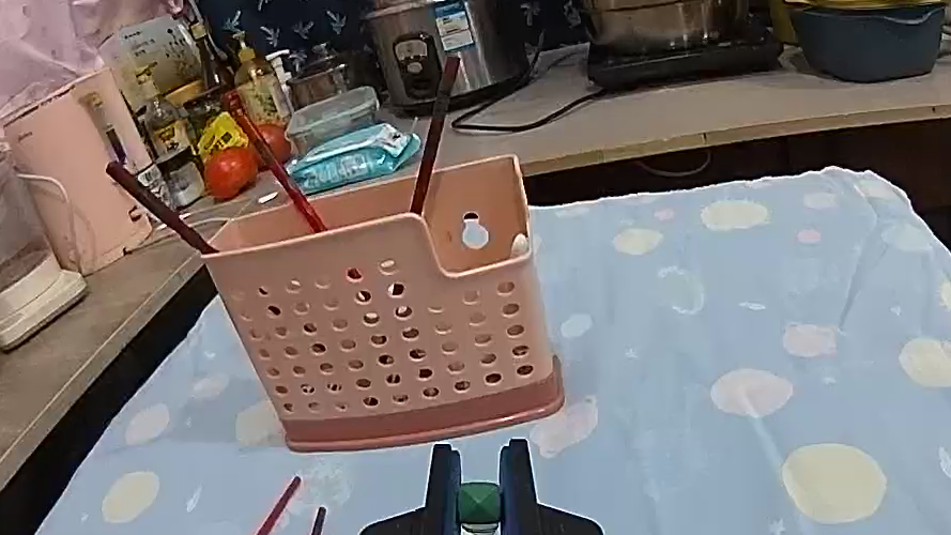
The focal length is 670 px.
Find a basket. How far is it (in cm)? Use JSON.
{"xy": [394, 333], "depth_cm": 37.2}
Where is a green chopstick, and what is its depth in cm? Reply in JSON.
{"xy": [479, 506], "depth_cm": 11.9}
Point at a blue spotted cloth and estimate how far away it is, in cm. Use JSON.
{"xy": [854, 440], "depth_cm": 30.8}
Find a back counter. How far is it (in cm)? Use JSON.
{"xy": [747, 97], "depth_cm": 75.7}
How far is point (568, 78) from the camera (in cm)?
104.2
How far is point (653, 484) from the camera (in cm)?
32.6
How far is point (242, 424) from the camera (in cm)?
46.2
